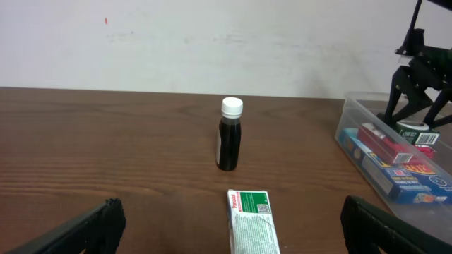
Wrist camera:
the container near [412, 185] left-right offset from the gripper axis: 25.2 cm to the right
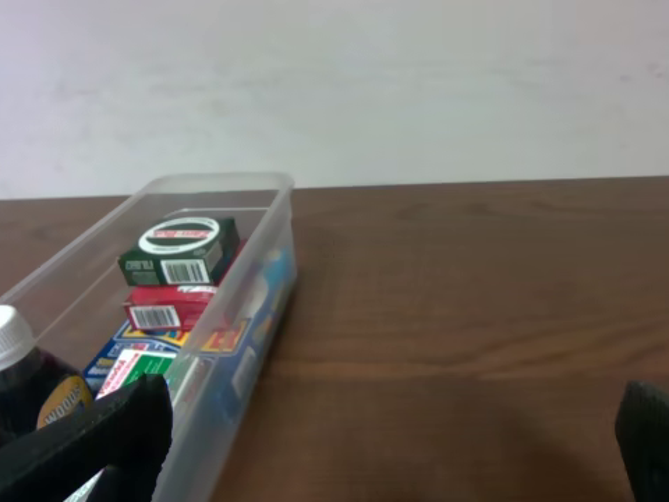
the container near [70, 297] left-right offset from the gripper axis: 21.6 cm to the left
